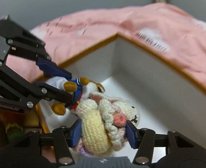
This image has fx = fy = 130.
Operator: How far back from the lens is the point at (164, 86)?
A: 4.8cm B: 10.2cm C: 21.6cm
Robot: C
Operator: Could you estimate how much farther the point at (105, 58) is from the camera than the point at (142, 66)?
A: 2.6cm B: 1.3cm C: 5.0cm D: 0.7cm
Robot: C
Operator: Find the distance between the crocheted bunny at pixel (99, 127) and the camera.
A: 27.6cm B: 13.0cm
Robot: B
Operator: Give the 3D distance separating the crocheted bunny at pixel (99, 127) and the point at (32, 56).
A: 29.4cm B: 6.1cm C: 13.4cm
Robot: C
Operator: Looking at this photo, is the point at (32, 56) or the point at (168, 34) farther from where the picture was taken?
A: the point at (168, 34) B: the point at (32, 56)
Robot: A
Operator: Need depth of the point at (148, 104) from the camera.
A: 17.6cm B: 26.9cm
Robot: B
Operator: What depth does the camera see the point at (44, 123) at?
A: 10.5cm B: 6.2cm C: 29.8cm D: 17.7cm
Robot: D
